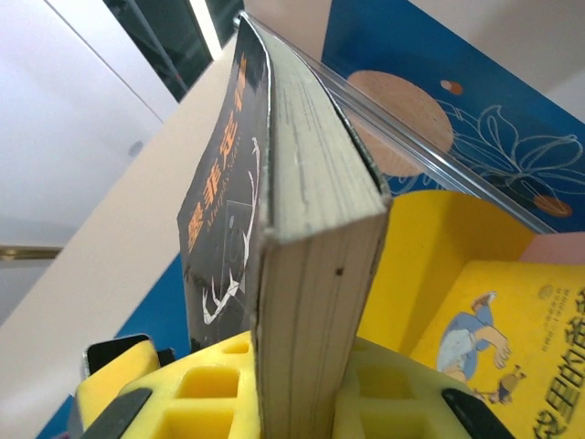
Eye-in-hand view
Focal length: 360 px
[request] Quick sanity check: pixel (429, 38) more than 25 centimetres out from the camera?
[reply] yes
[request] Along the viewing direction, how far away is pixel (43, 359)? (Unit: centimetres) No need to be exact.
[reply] 66 centimetres
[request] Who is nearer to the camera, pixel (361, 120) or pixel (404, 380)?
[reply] pixel (404, 380)
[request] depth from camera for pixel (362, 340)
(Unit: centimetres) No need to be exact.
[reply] 8 centimetres
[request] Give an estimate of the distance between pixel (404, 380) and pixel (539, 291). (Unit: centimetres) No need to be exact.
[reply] 18 centimetres
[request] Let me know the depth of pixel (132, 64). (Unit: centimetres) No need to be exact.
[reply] 194 centimetres
